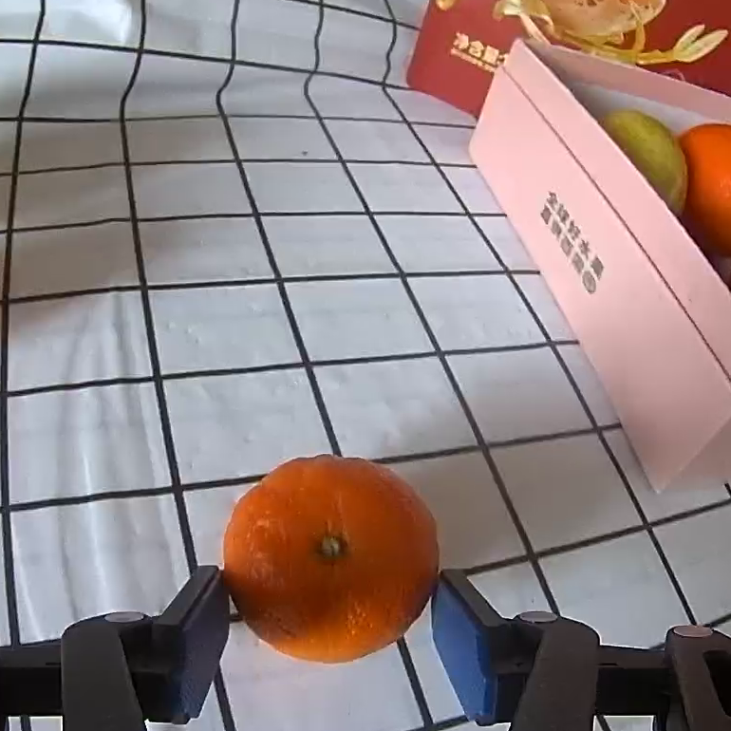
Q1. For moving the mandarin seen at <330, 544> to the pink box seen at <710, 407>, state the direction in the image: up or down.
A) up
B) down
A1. A

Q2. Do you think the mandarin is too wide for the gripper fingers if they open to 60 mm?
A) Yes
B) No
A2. B

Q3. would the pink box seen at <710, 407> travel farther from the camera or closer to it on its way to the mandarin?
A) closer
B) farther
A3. A

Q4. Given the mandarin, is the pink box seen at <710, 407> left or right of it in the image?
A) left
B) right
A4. B

